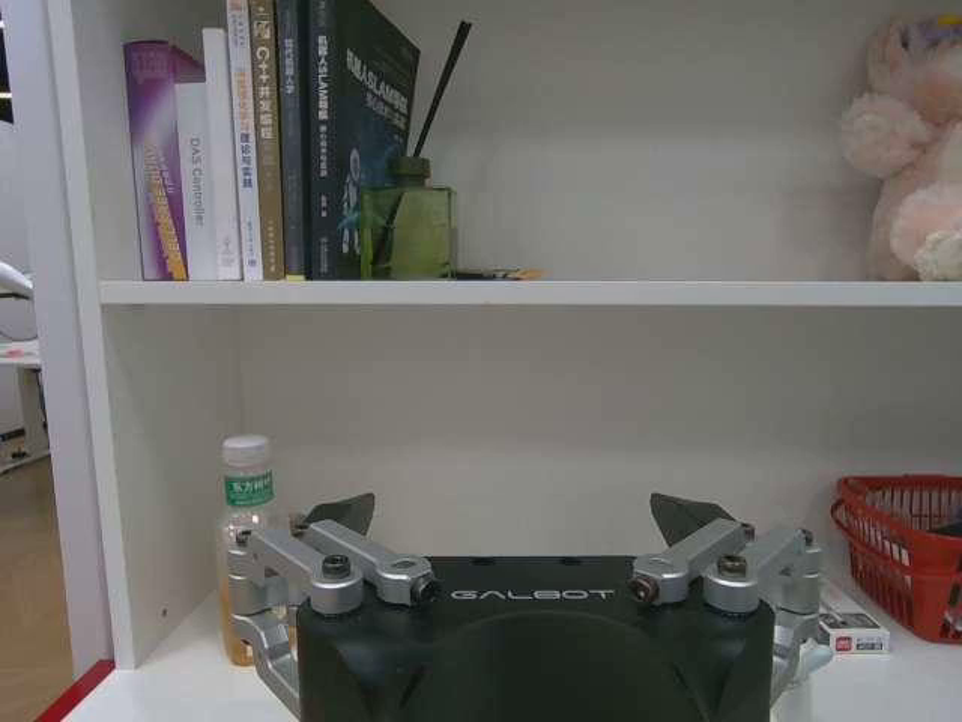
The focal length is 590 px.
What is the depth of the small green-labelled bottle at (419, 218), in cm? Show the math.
Actual size ~ 9.1 cm
Edge pixels: (361, 218), (454, 218)
Size in the image = 454 - 361 = 93 px
Depth = focal length * actual size / size in the image = 590 * 9.1 / 93 = 57.7 cm
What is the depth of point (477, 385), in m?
0.72
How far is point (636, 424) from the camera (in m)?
0.72
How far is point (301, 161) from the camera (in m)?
0.51
